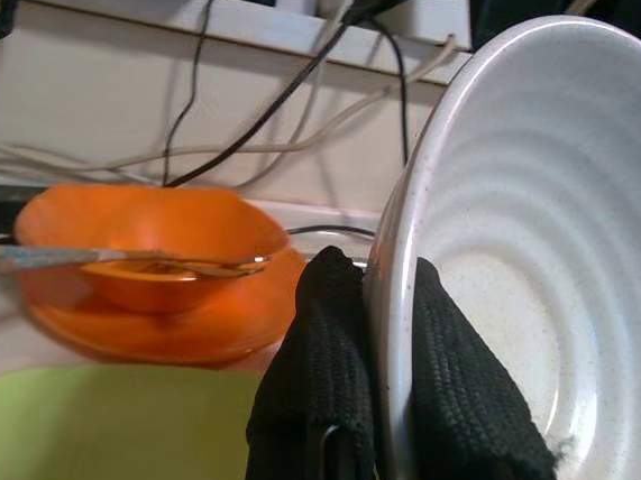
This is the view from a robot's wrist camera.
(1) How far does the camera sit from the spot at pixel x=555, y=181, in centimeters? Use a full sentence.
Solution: Along the camera's viewing axis, the spot at pixel x=555, y=181 is 15.0 centimeters out.
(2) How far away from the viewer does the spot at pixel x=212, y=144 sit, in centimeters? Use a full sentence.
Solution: The spot at pixel x=212, y=144 appears at a camera distance of 48.3 centimeters.
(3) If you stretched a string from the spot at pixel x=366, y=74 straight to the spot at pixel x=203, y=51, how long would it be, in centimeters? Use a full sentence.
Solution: Between the spot at pixel x=366, y=74 and the spot at pixel x=203, y=51, the distance is 17.2 centimeters.
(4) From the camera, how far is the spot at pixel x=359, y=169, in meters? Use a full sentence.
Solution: Along the camera's viewing axis, the spot at pixel x=359, y=169 is 0.539 meters out.
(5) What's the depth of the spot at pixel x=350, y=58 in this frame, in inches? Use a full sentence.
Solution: Looking through the camera, the spot at pixel x=350, y=58 is about 18.4 inches away.
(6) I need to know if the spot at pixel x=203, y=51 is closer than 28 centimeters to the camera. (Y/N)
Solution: N
